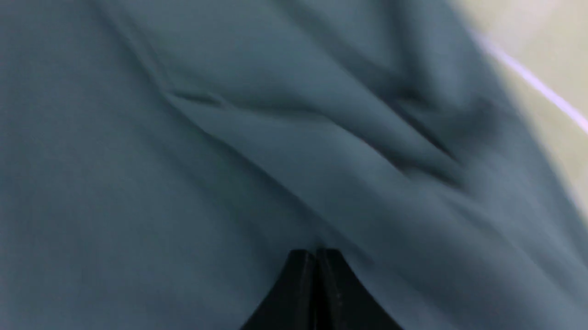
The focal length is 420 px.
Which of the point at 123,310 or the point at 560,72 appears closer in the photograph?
the point at 123,310

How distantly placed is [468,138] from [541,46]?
0.049m

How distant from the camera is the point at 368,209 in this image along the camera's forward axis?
12.6cm

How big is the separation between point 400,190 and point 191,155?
6.6cm

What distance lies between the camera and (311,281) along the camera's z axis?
0.099m

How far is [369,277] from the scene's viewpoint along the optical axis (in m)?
0.131

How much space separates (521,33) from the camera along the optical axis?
0.151m

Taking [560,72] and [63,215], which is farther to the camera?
[560,72]

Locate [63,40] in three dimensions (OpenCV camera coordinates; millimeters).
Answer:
(-77, -43, 135)

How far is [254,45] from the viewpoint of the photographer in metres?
0.132

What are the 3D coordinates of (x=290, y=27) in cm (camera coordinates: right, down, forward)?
(-0.4, -4.7, 13.5)

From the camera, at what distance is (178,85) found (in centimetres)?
13.4

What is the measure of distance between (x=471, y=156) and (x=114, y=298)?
0.116m

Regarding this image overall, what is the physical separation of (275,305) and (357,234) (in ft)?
0.159

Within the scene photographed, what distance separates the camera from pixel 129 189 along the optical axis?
129mm

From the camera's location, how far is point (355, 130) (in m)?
0.135

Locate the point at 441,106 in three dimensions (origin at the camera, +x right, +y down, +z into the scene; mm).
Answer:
(45, -22, 136)

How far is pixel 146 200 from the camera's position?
129mm

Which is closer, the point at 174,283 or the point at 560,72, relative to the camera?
the point at 174,283

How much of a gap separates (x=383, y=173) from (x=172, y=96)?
7.2cm

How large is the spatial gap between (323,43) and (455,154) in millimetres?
56
